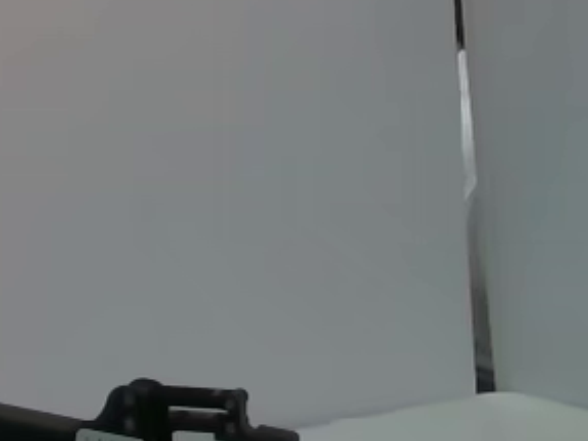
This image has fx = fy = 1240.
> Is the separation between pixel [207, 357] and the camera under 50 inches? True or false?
True.
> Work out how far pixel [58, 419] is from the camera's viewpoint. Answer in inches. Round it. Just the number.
21
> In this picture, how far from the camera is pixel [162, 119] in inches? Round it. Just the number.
36
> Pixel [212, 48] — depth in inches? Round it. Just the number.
37
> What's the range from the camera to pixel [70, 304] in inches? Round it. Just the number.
36
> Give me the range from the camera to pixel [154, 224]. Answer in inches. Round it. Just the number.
36
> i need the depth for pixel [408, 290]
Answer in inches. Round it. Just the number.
39
